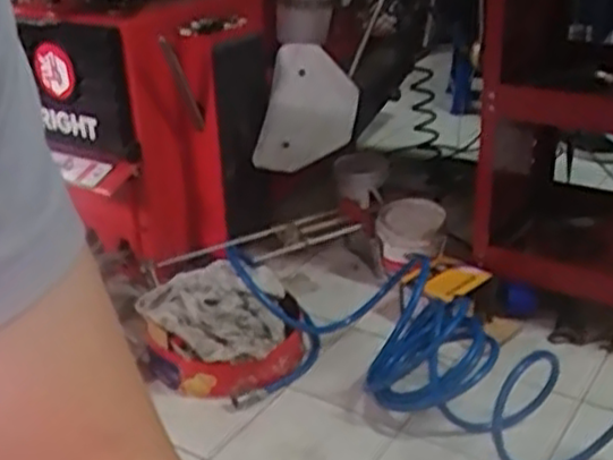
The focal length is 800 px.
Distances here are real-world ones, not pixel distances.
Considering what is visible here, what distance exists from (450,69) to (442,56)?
0.044m

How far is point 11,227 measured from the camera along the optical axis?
25.1 centimetres

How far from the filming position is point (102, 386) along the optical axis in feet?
0.917

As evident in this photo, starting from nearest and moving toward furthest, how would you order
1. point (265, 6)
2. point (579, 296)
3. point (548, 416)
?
point (548, 416) < point (579, 296) < point (265, 6)

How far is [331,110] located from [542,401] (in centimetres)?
54.3

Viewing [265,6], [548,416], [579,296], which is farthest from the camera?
[265,6]

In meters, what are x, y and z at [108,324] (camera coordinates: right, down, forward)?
(-0.073, 0.035, 0.291)

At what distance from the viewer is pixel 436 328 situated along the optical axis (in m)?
1.187

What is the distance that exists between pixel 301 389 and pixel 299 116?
43.9 cm

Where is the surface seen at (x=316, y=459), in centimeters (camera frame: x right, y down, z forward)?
(1.4, 30.8, 107.7)

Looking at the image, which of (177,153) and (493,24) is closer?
(493,24)

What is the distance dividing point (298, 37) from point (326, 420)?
0.650m

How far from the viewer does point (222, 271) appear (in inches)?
53.32

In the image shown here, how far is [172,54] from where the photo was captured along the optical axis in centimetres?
125.6

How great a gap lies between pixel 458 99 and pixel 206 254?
2.733ft

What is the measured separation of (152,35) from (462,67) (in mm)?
941

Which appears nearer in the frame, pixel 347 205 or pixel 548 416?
pixel 548 416

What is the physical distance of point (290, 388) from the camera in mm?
1196

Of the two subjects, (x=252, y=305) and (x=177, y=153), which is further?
(x=177, y=153)

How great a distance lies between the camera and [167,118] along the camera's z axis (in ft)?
4.388

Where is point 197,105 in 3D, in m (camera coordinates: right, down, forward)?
(-0.180, -0.205, 1.321)

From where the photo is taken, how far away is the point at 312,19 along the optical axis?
1.384 m

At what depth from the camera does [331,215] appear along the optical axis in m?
1.511
